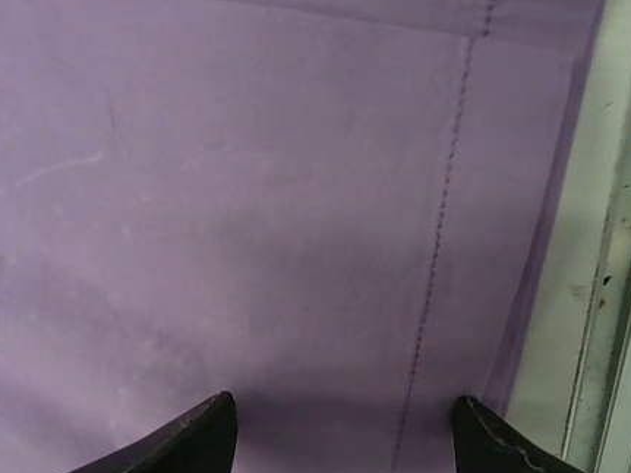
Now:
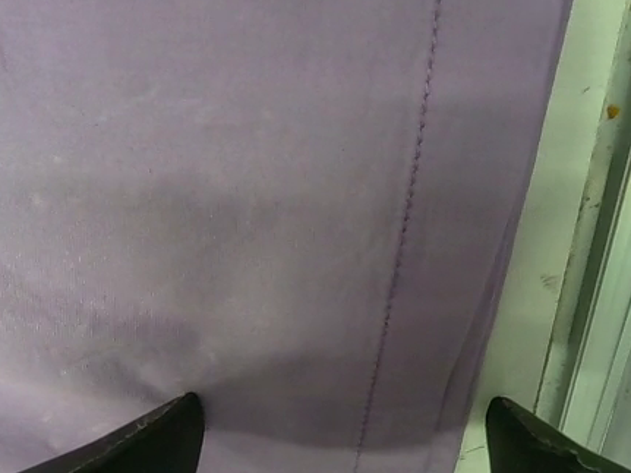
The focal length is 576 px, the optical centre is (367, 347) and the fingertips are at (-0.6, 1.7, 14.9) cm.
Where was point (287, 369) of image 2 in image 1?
[328, 389]
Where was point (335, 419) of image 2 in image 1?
[370, 441]
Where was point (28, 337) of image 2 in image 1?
[102, 348]
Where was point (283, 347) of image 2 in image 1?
[324, 369]
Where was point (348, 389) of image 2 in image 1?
[383, 411]
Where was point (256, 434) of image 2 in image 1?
[297, 450]
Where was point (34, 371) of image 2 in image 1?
[104, 379]
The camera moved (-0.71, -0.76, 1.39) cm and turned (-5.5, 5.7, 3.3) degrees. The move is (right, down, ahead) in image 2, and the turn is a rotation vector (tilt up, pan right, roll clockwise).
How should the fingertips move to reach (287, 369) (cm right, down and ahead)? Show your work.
Match in image 1: (328, 389)
Lens distortion: small
Without the rotation = (328, 389) rotated by (5.5, -5.7, -3.3) degrees = (271, 338)
Shift in y = 338 - 369 = -31 px
Pixels from centre = 338 - 347 = -9 px
Depth = (focal length * move down - pixels from centre * move ahead) / shift = (576 * (-0.76) - (-9) * 1.39) / (-31) = (-437.76 - (-12.51)) / (-31) = -425.25 / (-31) = 13.7 cm
Right of the camera = (x - centre x) * depth / focal length = (287 - 367) * 13.7 / 576 = -1.9 cm
Down from the camera = (y - centre y) * depth / focal length = (369 - 347) * 13.7 / 576 = 0.5 cm
Offset = (right, down, depth) - fingertips = (-1.9, 0.5, 13.7) - (-0.6, 1.7, 14.9) = (-1.3, -1.2, -1.2) cm
Would closing now pinch that exact spot? maybe
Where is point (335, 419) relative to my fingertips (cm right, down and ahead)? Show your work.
Match in image 1: (370, 441)
Lens distortion: small
Without the rotation = (370, 441) rotated by (5.5, -5.7, -3.3) degrees = (317, 387)
Shift in y = 387 - 419 = -32 px
Pixels from centre = 387 - 347 = 40 px
Depth = (focal length * move down - pixels from centre * move ahead) / shift = (576 * (-0.76) - 40 * 1.39) / (-32) = (-437.76 - 55.6) / (-32) = -493.36 / (-32) = 15.4 cm
Right of the camera = (x - centre x) * depth / focal length = (335 - 367) * 15.4 / 576 = -0.9 cm
Down from the camera = (y - centre y) * depth / focal length = (419 - 347) * 15.4 / 576 = 1.9 cm
Offset = (right, down, depth) - fingertips = (-0.9, 1.9, 15.4) - (-0.6, 1.7, 14.9) = (-0.3, 0.2, 0.5) cm
Would closing now pinch that exact spot? yes
